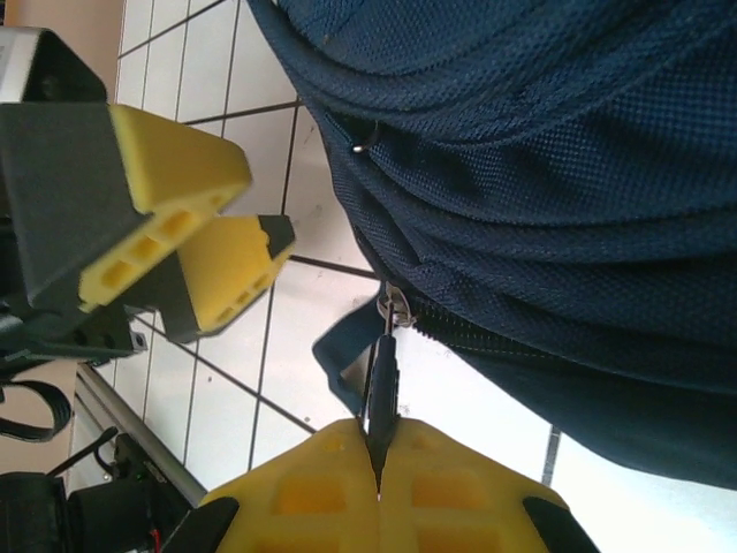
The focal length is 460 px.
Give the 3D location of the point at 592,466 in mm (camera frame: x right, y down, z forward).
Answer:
(81, 66, 163)

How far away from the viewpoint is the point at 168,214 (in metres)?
0.127

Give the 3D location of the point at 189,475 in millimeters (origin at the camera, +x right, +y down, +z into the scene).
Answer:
(-154, 166, 388)

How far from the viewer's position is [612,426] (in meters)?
0.139

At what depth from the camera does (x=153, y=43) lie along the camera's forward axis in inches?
19.25

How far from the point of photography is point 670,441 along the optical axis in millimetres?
128

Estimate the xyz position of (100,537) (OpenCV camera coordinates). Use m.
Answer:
(-0.220, 0.210, 0.370)

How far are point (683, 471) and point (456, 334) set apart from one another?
3.01 inches

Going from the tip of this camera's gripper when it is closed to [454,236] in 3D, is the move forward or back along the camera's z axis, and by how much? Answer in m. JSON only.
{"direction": "forward", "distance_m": 0.039}

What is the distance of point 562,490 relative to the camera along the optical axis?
170mm

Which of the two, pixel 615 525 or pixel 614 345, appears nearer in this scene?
pixel 614 345

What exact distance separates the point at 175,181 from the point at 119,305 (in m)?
0.087

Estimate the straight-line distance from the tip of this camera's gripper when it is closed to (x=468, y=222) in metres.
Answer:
0.068

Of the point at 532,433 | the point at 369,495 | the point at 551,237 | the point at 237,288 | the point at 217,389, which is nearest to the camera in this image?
the point at 369,495

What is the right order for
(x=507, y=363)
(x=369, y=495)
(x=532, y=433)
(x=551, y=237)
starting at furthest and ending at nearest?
(x=532, y=433)
(x=507, y=363)
(x=551, y=237)
(x=369, y=495)

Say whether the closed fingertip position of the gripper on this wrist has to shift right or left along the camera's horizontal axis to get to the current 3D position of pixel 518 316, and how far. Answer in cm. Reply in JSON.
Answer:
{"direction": "right", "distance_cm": 4.3}

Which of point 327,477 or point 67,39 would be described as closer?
point 327,477

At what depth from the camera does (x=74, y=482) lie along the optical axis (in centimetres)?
64.0

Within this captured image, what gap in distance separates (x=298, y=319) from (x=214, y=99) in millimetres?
219

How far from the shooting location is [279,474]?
2.75 inches

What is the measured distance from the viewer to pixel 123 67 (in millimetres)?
559

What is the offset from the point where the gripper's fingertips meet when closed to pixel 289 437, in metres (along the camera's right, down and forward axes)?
(-0.052, 0.065, 0.197)

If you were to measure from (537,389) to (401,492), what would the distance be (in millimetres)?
101

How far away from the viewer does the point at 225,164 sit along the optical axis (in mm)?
141

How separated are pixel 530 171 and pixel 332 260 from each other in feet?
0.540

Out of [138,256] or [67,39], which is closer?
[138,256]

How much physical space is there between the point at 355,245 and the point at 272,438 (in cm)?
14.6
